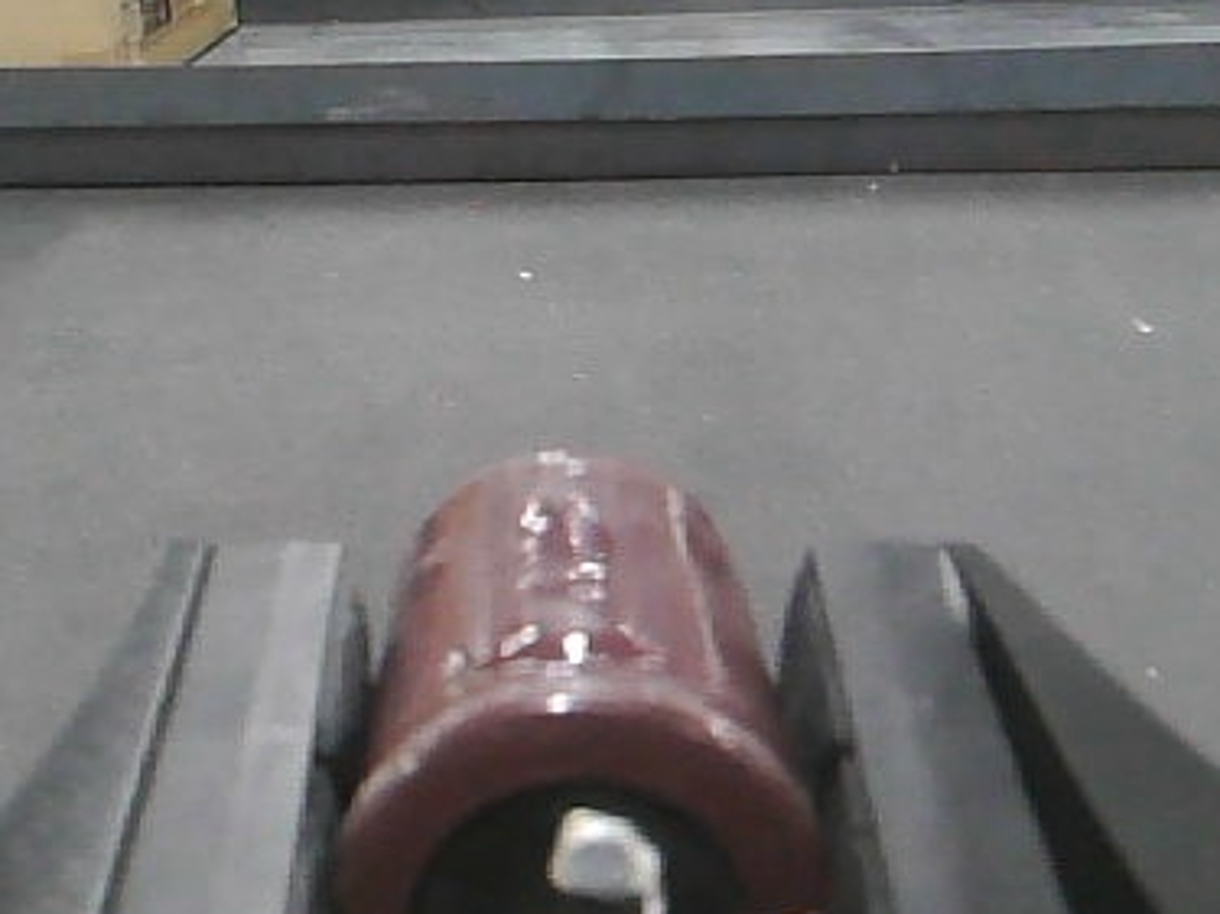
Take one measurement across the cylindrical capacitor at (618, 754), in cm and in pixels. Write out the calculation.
Actual span ~ 2.5 cm
Edge pixels: (366, 754), (792, 754)
Span in the image = 792 - 366 = 426 px
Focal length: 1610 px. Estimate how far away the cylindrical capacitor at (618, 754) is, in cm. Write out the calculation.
Depth = focal length * actual span / span in the image = 1610 * 2.5 / 426 = 9.4 cm
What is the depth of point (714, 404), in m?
0.702
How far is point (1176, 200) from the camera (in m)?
0.854
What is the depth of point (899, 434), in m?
0.677
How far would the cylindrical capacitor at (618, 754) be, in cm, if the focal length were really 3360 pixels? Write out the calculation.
Depth = focal length * actual span / span in the image = 3360 * 2.5 / 426 = 19.7 cm
